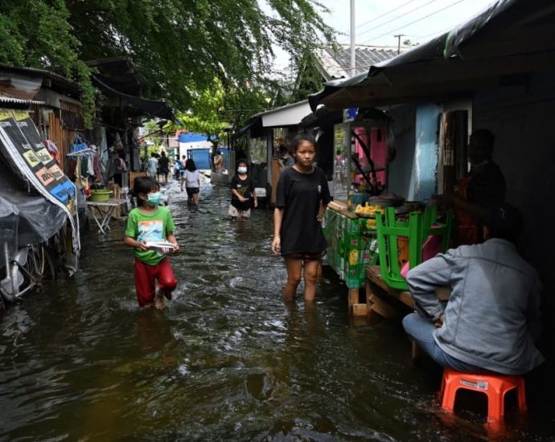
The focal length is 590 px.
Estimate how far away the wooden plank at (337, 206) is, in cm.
769.9
